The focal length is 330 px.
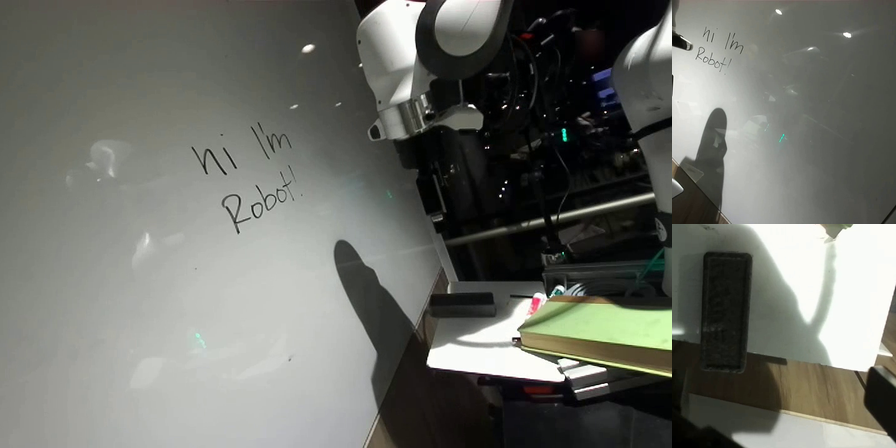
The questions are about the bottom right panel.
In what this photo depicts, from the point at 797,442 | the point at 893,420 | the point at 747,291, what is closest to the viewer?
the point at 893,420

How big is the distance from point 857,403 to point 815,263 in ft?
1.269

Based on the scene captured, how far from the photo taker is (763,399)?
601mm

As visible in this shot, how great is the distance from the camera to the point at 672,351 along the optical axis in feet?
2.240

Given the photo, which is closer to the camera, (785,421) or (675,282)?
(675,282)

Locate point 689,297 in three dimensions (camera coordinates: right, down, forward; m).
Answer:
(-0.106, -0.044, 0.359)

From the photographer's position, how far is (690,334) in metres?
0.361

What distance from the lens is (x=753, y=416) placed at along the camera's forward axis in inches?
21.55

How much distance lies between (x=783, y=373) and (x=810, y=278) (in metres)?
0.375

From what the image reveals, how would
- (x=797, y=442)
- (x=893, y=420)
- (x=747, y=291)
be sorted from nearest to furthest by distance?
1. (x=893, y=420)
2. (x=747, y=291)
3. (x=797, y=442)

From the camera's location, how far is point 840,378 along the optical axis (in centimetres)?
76.0

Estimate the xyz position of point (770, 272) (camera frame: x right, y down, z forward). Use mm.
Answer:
(-15, -70, 365)

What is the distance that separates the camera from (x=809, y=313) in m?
0.378

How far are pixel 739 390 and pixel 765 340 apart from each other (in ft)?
0.858

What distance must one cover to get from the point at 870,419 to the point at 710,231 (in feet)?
1.488

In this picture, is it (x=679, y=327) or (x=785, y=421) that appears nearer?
(x=679, y=327)

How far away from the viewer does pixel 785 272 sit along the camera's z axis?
0.367 metres

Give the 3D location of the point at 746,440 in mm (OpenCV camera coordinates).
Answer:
(-56, 159, 491)

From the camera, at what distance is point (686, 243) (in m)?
0.355

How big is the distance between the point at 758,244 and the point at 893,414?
0.261m

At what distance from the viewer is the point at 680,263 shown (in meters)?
0.356

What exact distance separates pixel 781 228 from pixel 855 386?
1.541ft

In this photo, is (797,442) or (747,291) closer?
(747,291)
